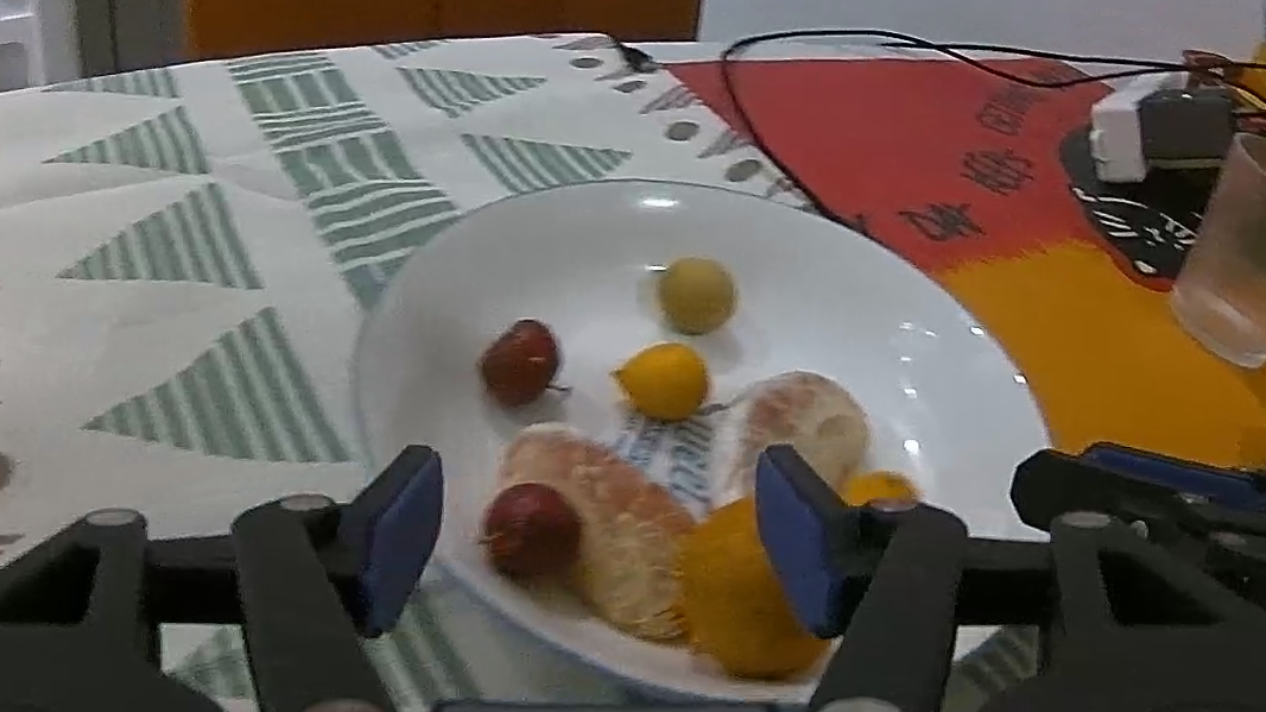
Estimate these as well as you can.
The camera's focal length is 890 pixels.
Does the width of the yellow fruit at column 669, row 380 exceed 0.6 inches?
Yes.
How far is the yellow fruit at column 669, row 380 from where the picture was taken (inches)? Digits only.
10.7
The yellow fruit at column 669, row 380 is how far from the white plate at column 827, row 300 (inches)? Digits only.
3.2
